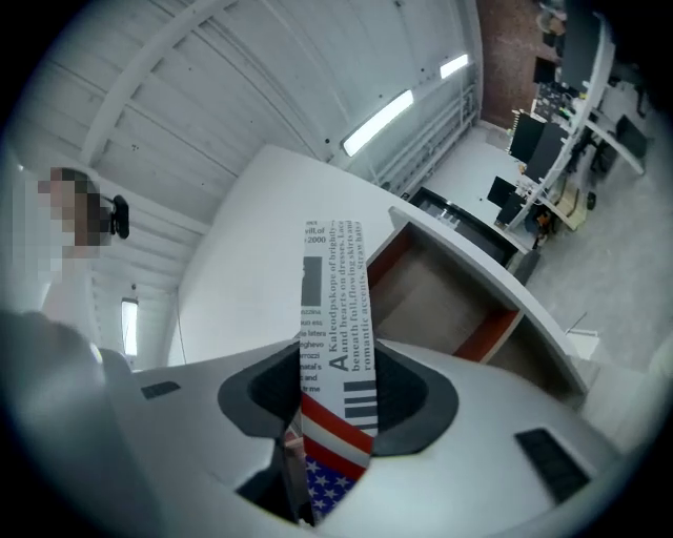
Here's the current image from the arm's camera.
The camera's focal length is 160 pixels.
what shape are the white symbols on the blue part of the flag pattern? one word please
stars
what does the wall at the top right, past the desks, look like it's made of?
it looks like it's made of brick.
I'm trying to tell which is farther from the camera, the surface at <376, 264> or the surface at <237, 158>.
The surface at <237, 158>.
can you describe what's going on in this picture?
it's a fisheye view of an indoor workspace, with a pale gripper in the foreground holding something flat covered in print and a flag design. behind it there's a white surface and an open compartment, with desks and monitors off to the right. a person with a pixelated face is over on the left, and long bright lights run along the ceiling.
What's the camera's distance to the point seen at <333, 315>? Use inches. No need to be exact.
Around 4 inches.
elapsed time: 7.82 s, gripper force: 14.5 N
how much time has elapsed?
7.82 s have elapsed.
